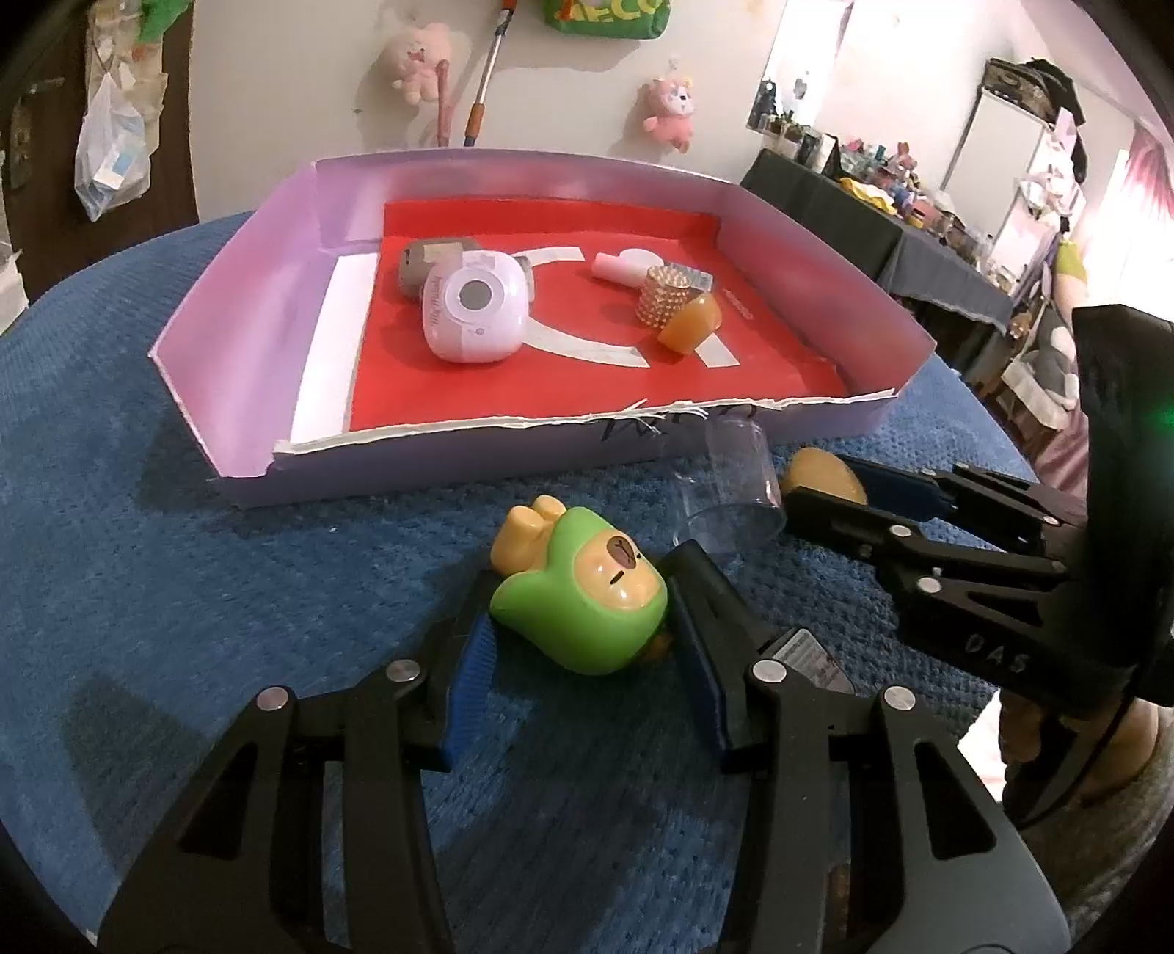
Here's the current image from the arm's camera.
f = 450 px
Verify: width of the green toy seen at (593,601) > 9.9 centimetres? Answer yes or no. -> No
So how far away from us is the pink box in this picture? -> Approx. 12.2 centimetres
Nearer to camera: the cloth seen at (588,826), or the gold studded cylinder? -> The cloth
